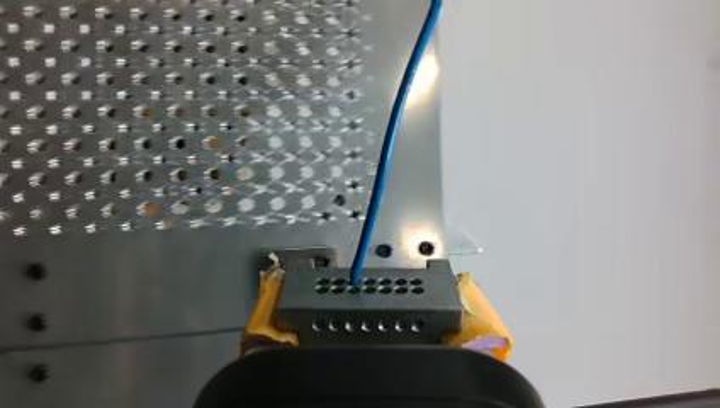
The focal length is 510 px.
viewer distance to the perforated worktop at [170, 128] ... 13 in.
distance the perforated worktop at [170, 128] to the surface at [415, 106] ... 6 in.
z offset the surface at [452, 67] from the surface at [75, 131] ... 2 in.
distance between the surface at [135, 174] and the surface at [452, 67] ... 9 in.
